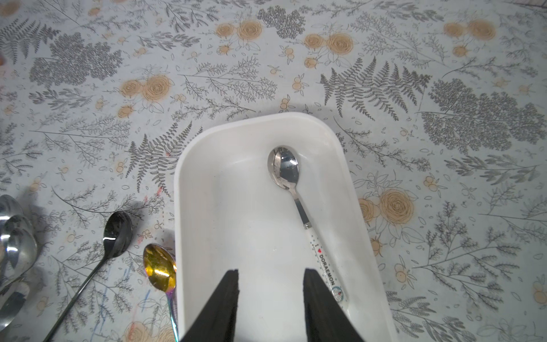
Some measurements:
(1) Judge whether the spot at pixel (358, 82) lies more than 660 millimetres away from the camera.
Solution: No
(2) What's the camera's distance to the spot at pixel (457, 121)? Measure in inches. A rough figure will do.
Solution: 10 inches
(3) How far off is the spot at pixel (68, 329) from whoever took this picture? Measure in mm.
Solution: 210 millimetres
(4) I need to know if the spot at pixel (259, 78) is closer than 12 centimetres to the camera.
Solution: No
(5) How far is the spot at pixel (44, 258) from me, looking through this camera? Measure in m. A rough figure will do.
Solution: 0.23 metres
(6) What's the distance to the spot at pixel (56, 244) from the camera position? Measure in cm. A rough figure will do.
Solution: 24 centimetres
